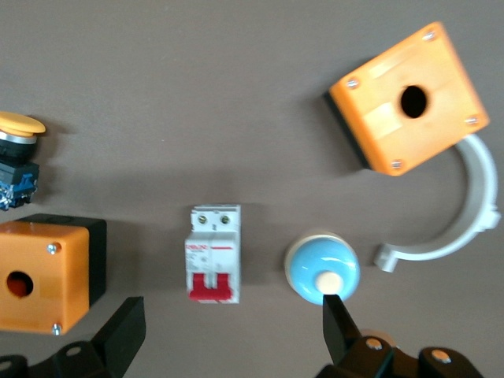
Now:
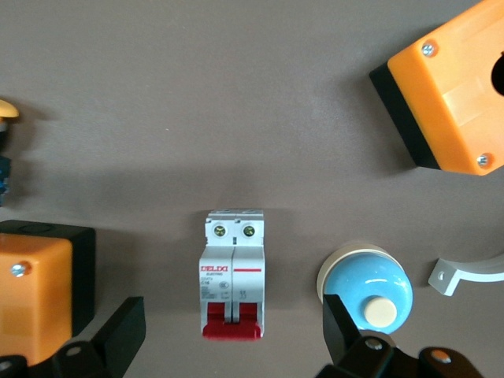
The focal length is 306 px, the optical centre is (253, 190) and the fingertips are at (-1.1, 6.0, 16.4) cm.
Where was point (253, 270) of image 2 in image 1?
[227, 248]
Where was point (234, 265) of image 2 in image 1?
[211, 244]
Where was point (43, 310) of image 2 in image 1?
[69, 281]
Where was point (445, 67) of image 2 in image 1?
[364, 96]
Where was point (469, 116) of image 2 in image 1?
[384, 132]
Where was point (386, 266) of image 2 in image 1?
[337, 248]
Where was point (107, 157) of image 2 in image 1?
[115, 163]
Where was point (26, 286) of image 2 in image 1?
[57, 261]
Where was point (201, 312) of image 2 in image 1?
[188, 279]
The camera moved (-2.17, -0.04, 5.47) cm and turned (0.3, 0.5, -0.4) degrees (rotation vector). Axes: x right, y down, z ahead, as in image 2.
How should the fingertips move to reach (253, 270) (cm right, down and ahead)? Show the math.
Match in image 1: (227, 248)
Lens distortion: small
Without the rotation = (227, 248) rotated by (-0.3, -0.5, 0.4) degrees = (224, 250)
Parallax in x = 224 - 253 = -29 px
Pixels from centre = 224 - 253 = -29 px
Depth = (focal length × move right - pixels from centre × move ahead) / parallax = (306 × (-2.17) - (-29) × 5.47) / (-29) = (-664.02 - (-158.63)) / (-29) = -505.39 / (-29) = 17.4 cm
Right of the camera = (x - centre x) × depth / focal length = (253 - 253) × 17.4 / 306 = 0.0 cm
Down from the camera = (y - centre y) × depth / focal length = (270 - 190) × 17.4 / 306 = 4.5 cm
Offset = (right, down, depth) - fingertips = (0.0, 4.5, 17.4) - (-1.1, 6.0, 16.4) = (1.1, -1.5, 1.0) cm
Is that point where the fingertips would close? maybe
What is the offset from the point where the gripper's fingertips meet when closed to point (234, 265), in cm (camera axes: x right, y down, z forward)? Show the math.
Match in image 1: (211, 244)
Lens distortion: small
Without the rotation = (211, 244) rotated by (-0.3, -0.5, 0.4) degrees = (208, 245)
Parallax in x = 208 - 234 = -26 px
Pixels from centre = 208 - 253 = -45 px
Depth = (focal length × move right - pixels from centre × move ahead) / parallax = (306 × (-2.17) - (-45) × 5.47) / (-26) = (-664.02 - (-246.15)) / (-26) = -417.87 / (-26) = 16.1 cm
Right of the camera = (x - centre x) × depth / focal length = (234 - 253) × 16.1 / 306 = -1.0 cm
Down from the camera = (y - centre y) × depth / focal length = (265 - 190) × 16.1 / 306 = 3.9 cm
Offset = (right, down, depth) - fingertips = (-1.0, 3.9, 16.1) - (-1.1, 6.0, 16.4) = (0.1, -2.1, -0.3) cm
Is that point where the fingertips would close? no
